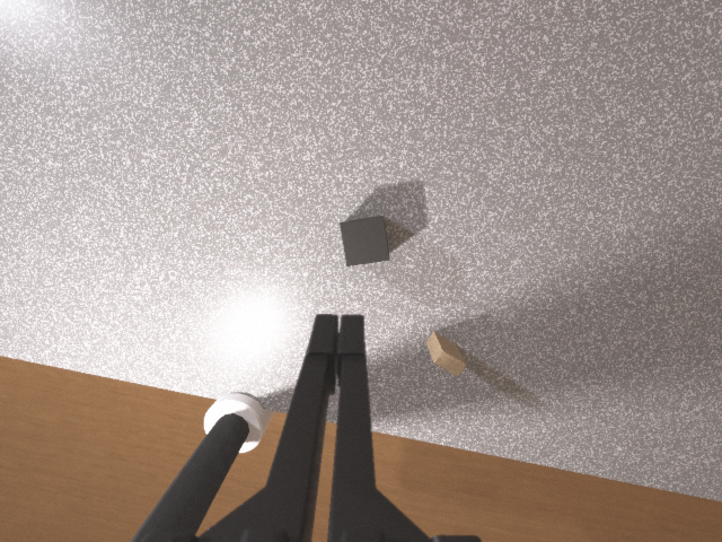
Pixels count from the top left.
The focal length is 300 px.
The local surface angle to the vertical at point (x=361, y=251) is 90 degrees.
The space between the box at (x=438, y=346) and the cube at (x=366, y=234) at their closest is 13 centimeters.
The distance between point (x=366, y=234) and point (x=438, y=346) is 17 centimeters.
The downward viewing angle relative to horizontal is 78 degrees.
